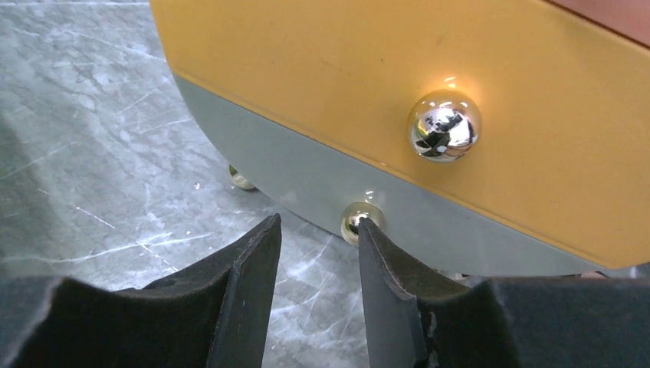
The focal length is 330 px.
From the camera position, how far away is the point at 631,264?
13.6 centimetres

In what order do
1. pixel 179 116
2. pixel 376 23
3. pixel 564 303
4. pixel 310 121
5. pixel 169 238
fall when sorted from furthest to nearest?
pixel 179 116, pixel 169 238, pixel 310 121, pixel 376 23, pixel 564 303

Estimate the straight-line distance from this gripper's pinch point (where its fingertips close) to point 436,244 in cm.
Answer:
6.3

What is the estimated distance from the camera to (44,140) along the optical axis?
210mm

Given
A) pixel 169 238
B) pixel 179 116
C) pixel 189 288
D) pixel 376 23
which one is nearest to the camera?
pixel 189 288

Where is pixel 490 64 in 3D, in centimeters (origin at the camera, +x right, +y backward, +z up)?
(4.5, -9.3, 3.3)

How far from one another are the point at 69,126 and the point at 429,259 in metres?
0.24

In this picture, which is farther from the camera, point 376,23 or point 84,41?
point 84,41

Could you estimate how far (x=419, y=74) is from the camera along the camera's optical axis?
103mm

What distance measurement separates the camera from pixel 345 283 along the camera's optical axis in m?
0.21

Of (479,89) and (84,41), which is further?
(84,41)

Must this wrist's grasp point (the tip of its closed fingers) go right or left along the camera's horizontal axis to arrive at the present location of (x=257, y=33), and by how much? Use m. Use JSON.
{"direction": "left", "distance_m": 0.019}

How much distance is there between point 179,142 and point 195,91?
108 millimetres

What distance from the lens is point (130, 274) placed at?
18.3 cm

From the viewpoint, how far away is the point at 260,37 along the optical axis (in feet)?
0.36

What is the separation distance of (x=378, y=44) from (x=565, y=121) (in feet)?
0.20

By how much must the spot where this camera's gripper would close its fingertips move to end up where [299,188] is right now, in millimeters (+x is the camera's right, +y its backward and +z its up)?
(-10, -20, 15)

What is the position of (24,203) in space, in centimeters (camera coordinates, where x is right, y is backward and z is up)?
(-17.6, -18.9, -1.2)

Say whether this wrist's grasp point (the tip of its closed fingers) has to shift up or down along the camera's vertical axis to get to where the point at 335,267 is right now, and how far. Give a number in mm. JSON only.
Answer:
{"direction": "down", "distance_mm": 37}

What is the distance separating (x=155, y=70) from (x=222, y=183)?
4.62 inches

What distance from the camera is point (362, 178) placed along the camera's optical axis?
14.8 centimetres

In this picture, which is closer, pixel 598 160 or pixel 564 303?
pixel 564 303

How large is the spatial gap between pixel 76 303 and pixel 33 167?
0.748 ft

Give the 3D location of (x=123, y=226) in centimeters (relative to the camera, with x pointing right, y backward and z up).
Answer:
(-12.3, -19.5, -2.6)

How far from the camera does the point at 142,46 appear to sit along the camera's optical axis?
0.27 meters

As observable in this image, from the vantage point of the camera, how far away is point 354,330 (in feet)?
0.65
